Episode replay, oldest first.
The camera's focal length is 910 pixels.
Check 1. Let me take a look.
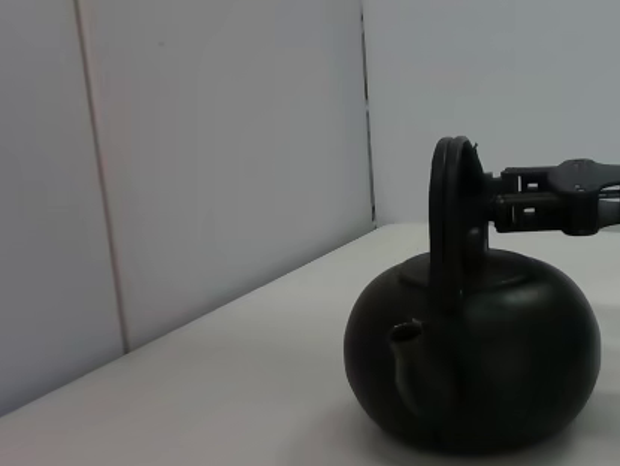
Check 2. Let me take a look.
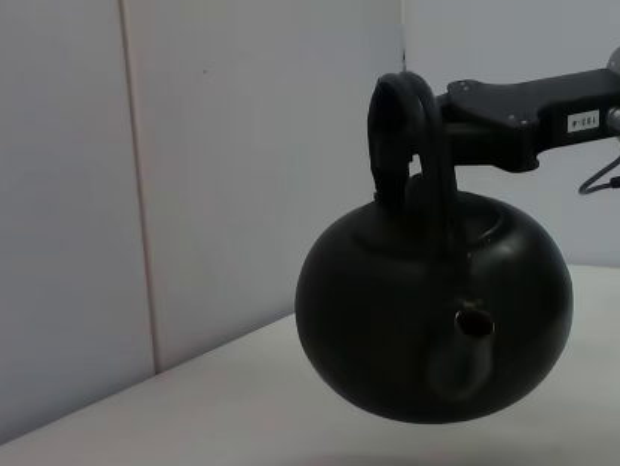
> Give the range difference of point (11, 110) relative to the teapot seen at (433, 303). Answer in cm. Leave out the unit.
18.5
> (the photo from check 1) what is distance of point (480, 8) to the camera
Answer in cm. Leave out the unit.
85.4
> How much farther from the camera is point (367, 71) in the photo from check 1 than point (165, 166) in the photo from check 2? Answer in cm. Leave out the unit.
28.8
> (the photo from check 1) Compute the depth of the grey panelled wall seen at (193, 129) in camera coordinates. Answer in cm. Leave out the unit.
68.5
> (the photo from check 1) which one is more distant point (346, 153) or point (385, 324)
point (346, 153)
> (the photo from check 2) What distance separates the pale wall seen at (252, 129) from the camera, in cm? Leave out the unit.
71.2
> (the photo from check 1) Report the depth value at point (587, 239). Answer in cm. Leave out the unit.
82.3
